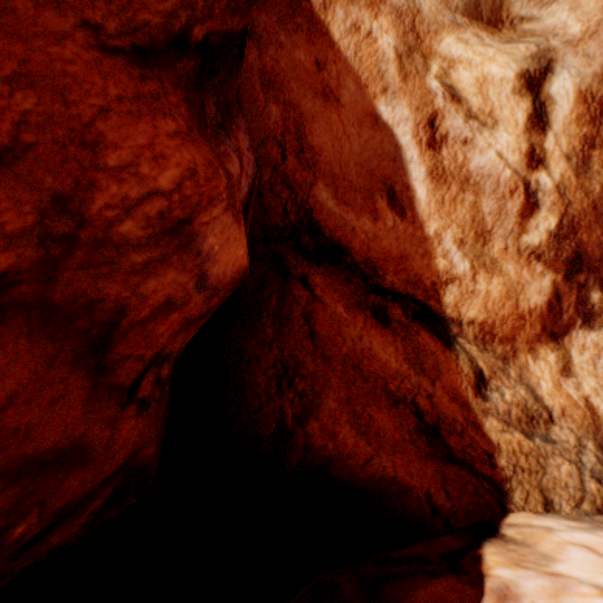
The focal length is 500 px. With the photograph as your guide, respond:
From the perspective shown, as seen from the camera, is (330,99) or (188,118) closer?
(188,118)

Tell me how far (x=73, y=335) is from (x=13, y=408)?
52 cm

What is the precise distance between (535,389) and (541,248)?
6.03 ft

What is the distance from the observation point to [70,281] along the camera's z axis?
2767 mm

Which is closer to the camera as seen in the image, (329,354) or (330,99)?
(329,354)

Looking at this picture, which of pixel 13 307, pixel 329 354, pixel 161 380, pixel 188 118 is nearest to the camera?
pixel 13 307

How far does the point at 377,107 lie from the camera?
21.2ft

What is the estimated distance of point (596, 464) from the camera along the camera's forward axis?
6.69 metres

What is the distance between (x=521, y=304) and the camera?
6665mm

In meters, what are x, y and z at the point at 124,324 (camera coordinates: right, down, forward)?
(-1.13, 0.15, 3.09)

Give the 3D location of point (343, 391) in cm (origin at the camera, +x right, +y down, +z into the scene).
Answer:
(47, 104, 579)

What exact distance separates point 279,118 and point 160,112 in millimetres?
3253

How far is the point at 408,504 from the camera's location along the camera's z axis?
6114 millimetres

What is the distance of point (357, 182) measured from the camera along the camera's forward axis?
640 centimetres

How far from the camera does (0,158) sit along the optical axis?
2.47m

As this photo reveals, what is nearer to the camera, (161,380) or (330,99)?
(161,380)

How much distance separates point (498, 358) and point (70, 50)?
5.91 meters

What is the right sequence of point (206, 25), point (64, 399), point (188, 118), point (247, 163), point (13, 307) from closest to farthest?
1. point (13, 307)
2. point (64, 399)
3. point (188, 118)
4. point (206, 25)
5. point (247, 163)

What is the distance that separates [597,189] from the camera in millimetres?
6764

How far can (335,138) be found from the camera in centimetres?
631

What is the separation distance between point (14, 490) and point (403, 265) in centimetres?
489

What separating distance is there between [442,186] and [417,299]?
1491mm

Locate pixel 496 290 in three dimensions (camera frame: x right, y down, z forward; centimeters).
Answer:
(249, -14, 656)
